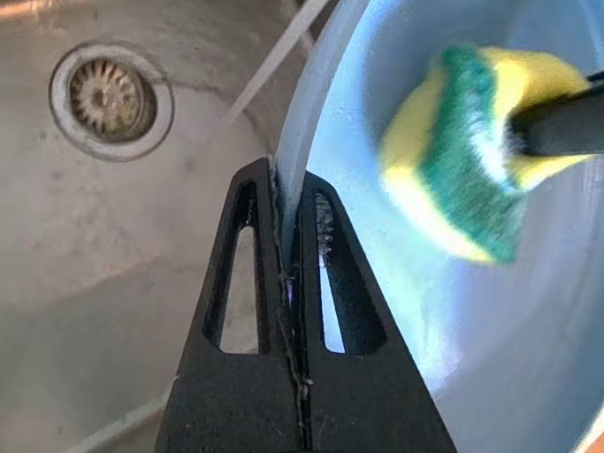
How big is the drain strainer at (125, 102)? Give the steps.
Real size ≈ 11.3 cm
Opposite edges: (51, 102), (172, 102)
Size in pixels = 172 − 51 = 121 px
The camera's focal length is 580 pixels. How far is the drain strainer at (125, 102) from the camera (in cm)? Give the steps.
Depth = focal length × real size / size in pixels = 580 × 11.3 / 121 = 54.2 cm
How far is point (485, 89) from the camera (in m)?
0.17
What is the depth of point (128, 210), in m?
0.52
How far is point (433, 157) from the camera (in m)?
0.17
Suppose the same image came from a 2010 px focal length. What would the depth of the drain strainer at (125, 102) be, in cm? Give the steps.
Depth = focal length × real size / size in pixels = 2010 × 11.3 / 121 = 187.7 cm
